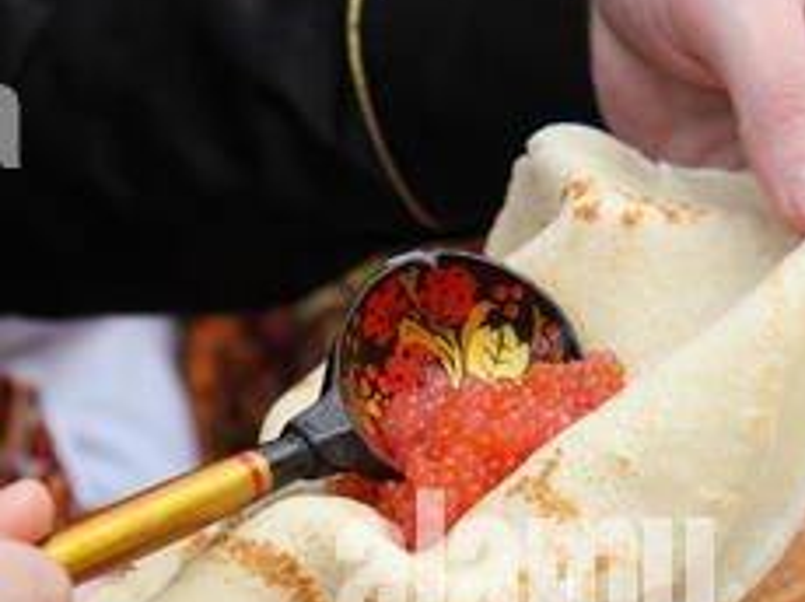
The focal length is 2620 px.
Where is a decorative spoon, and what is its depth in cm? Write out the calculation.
Pixel: (355, 397)
Opposite edges: (75, 572), (530, 285)
Apparent span = sqrt((530 - 75)^2 + (572 - 285)^2) = 538 px
Actual span: about 12.7 cm
Distance = focal length * actual span / apparent span = 2620 * 12.7 / 538 = 61.8 cm
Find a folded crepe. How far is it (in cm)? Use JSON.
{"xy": [642, 456], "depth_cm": 56.0}
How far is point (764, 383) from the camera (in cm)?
55.6
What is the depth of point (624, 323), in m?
0.630
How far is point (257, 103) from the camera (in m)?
0.840
